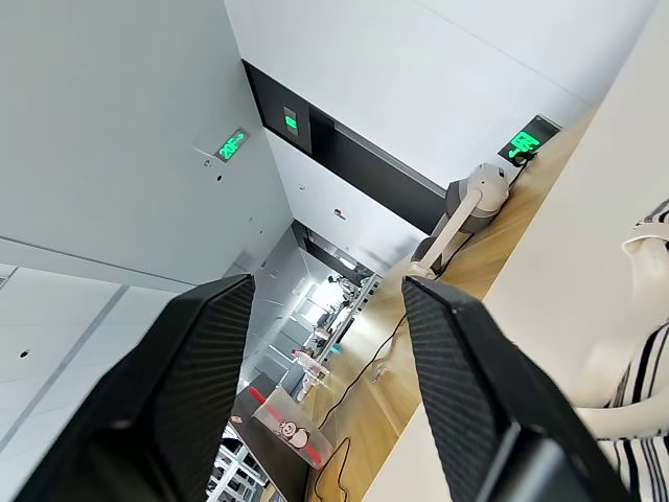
**is the spot at 625,339 behind the spot at 416,256 depth-wise
Options: No | Yes**
No

**is the spot at 453,324 behind the spot at 31,242 depth-wise
Options: Yes | No**
No

**is the spot at 195,293 behind the spot at 591,324 depth-wise
Options: Yes | No**
No

**What's the distance to the spot at 200,487 from the camera position?
Options: 1.5 inches | 2.7 inches**
2.7 inches

**What is the true 3D distance from the spot at 453,324 to the spot at 625,339?
Options: 8.2 inches | 1.9 inches | 4.0 inches**
8.2 inches

**Calculate the distance from the spot at 200,487 to the spot at 195,293.
Options: 3.4 inches | 1.7 inches**
1.7 inches

